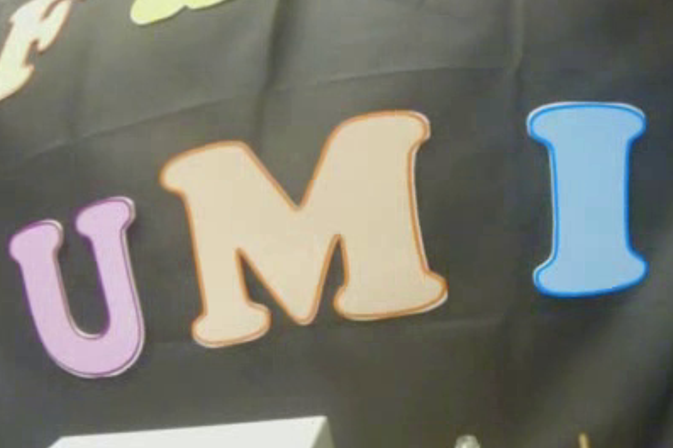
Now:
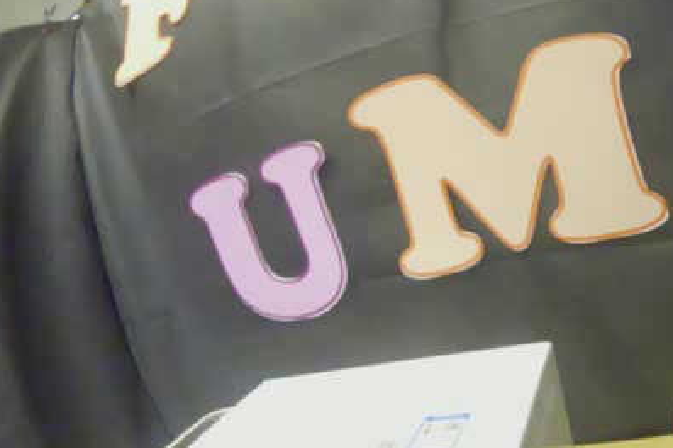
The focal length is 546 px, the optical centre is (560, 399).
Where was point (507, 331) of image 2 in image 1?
[285, 404]
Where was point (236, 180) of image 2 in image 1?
[53, 229]
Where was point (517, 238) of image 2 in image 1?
[303, 312]
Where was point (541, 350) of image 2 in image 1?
[314, 424]
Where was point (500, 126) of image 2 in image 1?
[297, 200]
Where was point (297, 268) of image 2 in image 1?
[99, 325]
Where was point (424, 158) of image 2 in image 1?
[223, 227]
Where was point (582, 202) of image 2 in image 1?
[365, 280]
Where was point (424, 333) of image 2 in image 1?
[209, 401]
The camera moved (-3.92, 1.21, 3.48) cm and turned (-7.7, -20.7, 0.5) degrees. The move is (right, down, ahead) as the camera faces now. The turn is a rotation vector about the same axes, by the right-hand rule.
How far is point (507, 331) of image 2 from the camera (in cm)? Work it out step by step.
In image 1: (285, 404)
Lens distortion: too large to triangulate
Depth by eye ~ 75.3 cm
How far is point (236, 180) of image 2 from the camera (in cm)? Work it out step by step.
In image 1: (53, 229)
Lens distortion: too large to triangulate
Depth by eye ~ 66.8 cm
